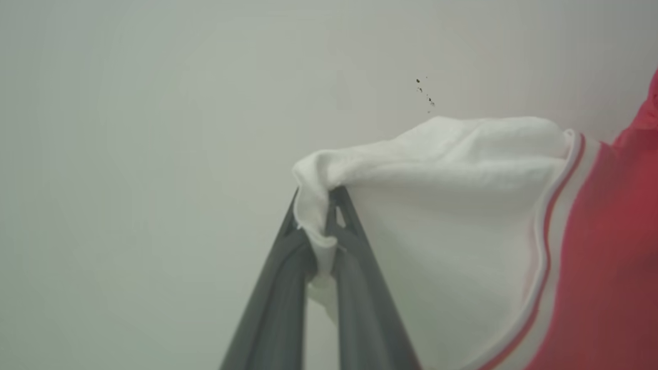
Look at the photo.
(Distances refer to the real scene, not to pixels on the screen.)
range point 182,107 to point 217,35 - 8.8 cm
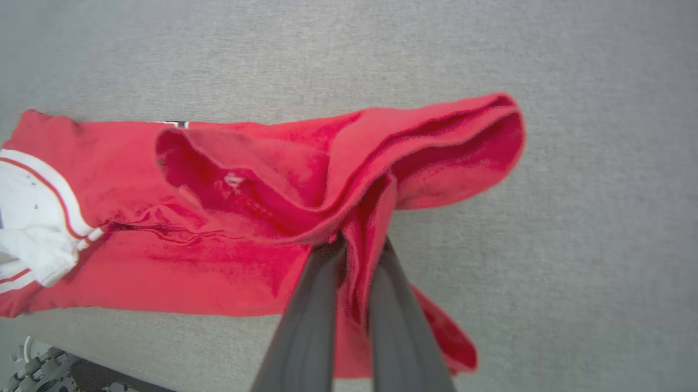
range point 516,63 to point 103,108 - 34.5 cm
